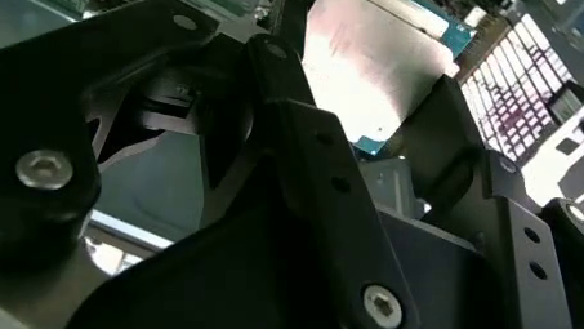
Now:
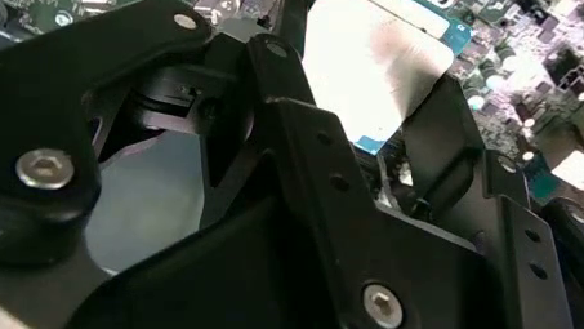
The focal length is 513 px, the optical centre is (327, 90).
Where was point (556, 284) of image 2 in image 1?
on the gripper
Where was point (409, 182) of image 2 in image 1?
hidden
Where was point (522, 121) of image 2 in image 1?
hidden
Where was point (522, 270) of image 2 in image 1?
on the gripper
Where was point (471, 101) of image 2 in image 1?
hidden
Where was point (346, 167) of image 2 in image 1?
on the gripper
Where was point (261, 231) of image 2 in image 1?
on the gripper
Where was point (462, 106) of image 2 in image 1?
on the gripper
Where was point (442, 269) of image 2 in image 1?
on the gripper
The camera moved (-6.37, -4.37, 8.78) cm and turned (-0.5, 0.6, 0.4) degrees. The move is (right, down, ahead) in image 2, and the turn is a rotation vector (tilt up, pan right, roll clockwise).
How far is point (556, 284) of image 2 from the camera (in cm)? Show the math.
Same point in image 1: it moves with the camera, so can't triangulate
Depth by eye ~ 8.3 cm
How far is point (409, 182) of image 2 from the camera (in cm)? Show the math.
Same point in image 1: hidden, so can't triangulate
Depth by eye ~ 26.8 cm
